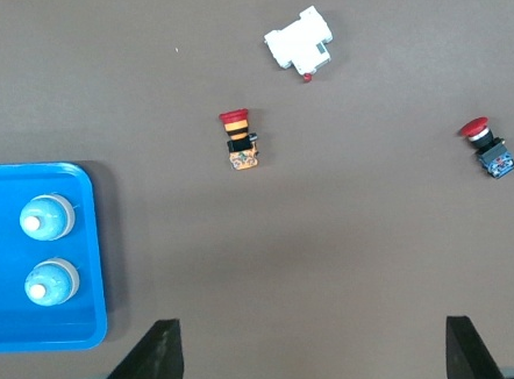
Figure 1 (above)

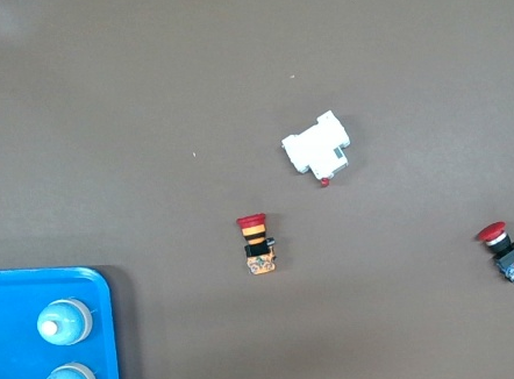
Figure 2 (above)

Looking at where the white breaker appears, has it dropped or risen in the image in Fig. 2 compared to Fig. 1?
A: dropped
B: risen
A

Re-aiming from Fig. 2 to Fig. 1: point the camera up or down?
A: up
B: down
B

